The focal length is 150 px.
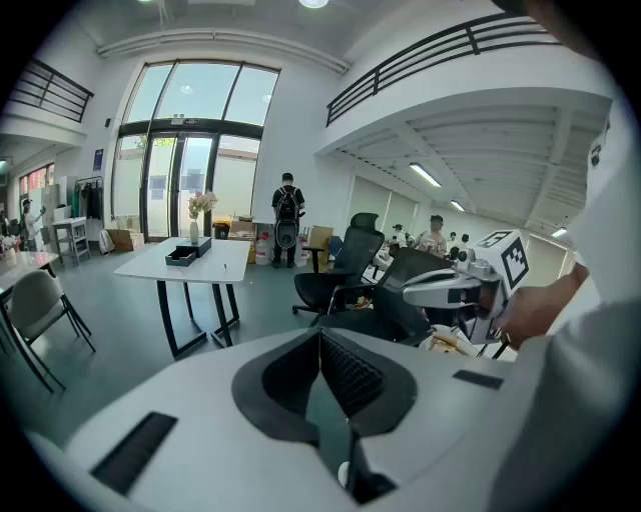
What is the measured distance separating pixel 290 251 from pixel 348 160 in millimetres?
2750

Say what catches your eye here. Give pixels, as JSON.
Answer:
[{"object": "table", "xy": [150, 268]}]

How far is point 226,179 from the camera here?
9.142 feet

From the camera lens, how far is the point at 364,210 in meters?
4.253

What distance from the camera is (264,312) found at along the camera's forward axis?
4.965ft

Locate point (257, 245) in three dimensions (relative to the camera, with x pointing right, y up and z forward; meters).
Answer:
(-1.111, 0.165, 2.572)

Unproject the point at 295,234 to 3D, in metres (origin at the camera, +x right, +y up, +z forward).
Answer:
(-0.400, 0.332, 2.436)

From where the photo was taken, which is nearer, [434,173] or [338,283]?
[338,283]

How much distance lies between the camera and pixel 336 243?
3.904 metres

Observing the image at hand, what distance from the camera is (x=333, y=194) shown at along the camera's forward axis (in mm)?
3629

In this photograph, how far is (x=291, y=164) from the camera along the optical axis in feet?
9.874

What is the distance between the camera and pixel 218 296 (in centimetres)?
77.7

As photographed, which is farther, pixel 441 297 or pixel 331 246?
pixel 331 246

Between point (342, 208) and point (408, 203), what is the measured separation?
9.623ft

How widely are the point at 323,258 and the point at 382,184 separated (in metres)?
2.845

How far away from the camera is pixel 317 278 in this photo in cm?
148.3

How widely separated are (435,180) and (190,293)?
454.9cm

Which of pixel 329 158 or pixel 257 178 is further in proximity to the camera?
pixel 329 158
